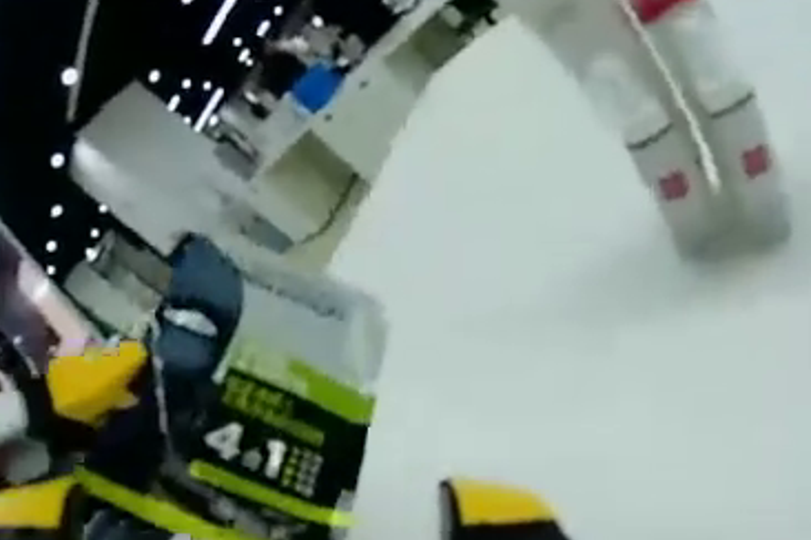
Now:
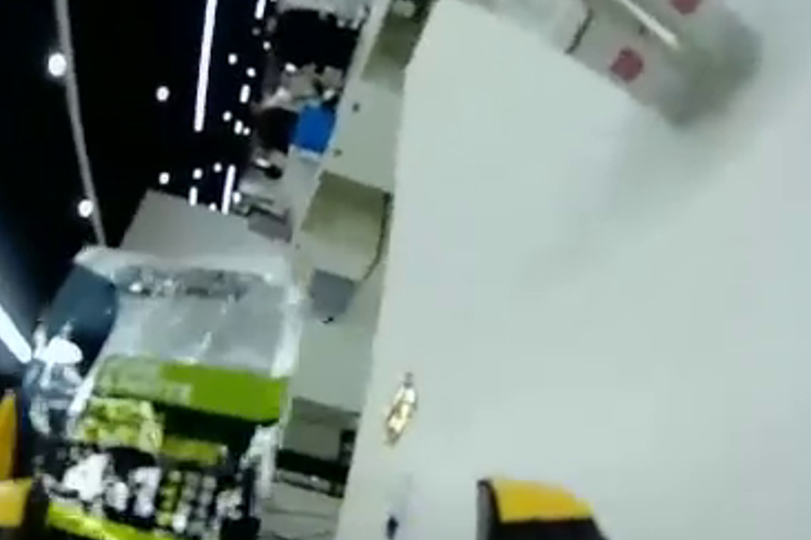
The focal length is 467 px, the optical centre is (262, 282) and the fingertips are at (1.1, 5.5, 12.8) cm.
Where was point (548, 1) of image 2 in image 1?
[635, 96]
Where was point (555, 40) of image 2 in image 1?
[622, 132]
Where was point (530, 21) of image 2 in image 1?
[609, 105]
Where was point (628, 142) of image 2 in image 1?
[641, 249]
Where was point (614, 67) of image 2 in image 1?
[663, 181]
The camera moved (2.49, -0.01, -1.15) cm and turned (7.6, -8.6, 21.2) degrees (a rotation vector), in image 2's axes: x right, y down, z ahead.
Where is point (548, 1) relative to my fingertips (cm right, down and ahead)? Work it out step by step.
Same point in image 1: (635, 96)
Lens distortion: too large to triangulate
Estimated depth ≈ 14.4 cm
Right of the camera ≈ 12.3 cm
Down from the camera ≈ -12.1 cm
Offset = (right, down, depth) - fingertips = (12.3, -12.1, 14.4) - (1.1, 5.5, 12.8) = (11.2, -17.6, 1.6) cm
Would the fingertips close on that exact spot? no
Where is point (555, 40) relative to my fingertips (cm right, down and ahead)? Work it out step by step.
Same point in image 1: (622, 132)
Lens distortion: too large to triangulate
Estimated depth ≈ 15.5 cm
Right of the camera ≈ 12.9 cm
Down from the camera ≈ -10.7 cm
Offset = (right, down, depth) - fingertips = (12.9, -10.7, 15.5) - (1.1, 5.5, 12.8) = (11.8, -16.2, 2.7) cm
Would the fingertips close on that exact spot? no
